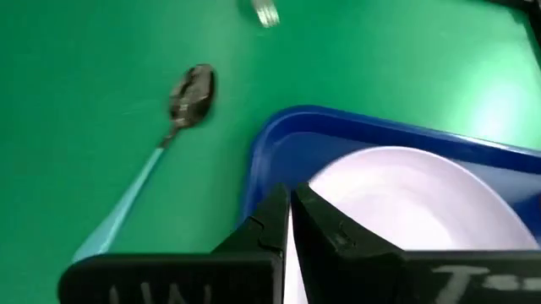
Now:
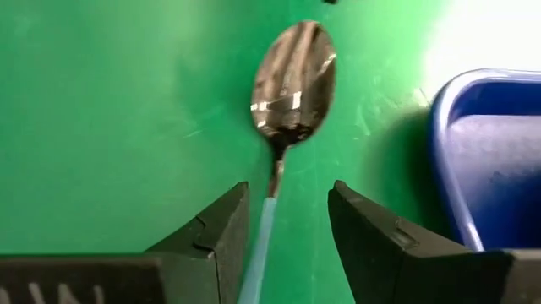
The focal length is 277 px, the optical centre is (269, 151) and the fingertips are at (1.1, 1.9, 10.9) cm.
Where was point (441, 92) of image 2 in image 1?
[275, 115]
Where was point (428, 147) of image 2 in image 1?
[251, 148]
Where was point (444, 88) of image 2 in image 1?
[277, 113]
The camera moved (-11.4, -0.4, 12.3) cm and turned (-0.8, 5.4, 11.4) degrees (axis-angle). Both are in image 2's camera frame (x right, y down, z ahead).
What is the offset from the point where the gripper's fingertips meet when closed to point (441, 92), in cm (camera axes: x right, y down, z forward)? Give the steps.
In image 1: (275, 115)
Lens distortion: small
With the camera's turn undone = (275, 115) rotated by (0.8, -5.4, -11.4) degrees = (241, 113)
Shift in x = 241 - 441 = -200 px
Pixels from centre = 241 - 269 = -28 px
Depth = (focal length × move right - pixels from centre × move ahead) / shift = (277 × (-11.4) - (-28) × 12.3) / (-200) = (-3157.8 - (-344.4)) / (-200) = -2813.4 / (-200) = 14.1 cm
Right of the camera ≈ 8.9 cm
Down from the camera ≈ -3.1 cm
Offset = (right, down, depth) - fingertips = (8.9, -3.1, 14.1) - (1.1, 1.9, 10.9) = (7.8, -5.0, 3.2) cm
Would closing now pinch that exact spot? no
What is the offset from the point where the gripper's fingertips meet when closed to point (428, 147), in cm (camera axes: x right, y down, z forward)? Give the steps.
In image 1: (251, 148)
Lens distortion: small
With the camera's turn undone = (251, 148) rotated by (0.8, -5.4, -11.4) degrees = (224, 150)
Shift in x = 224 - 428 = -204 px
Pixels from centre = 224 - 269 = -45 px
Depth = (focal length × move right - pixels from centre × move ahead) / shift = (277 × (-11.4) - (-45) × 12.3) / (-204) = (-3157.8 - (-553.5)) / (-204) = -2604.3 / (-204) = 12.8 cm
Right of the camera = (x - centre x) × depth / focal length = (428 - 269) × 12.8 / 277 = 7.3 cm
Down from the camera = (y - centre y) × depth / focal length = (147 - 151) × 12.8 / 277 = -0.2 cm
Offset = (right, down, depth) - fingertips = (7.3, -0.2, 12.8) - (1.1, 1.9, 10.9) = (6.2, -2.1, 1.9) cm
Would closing now pinch that exact spot? no
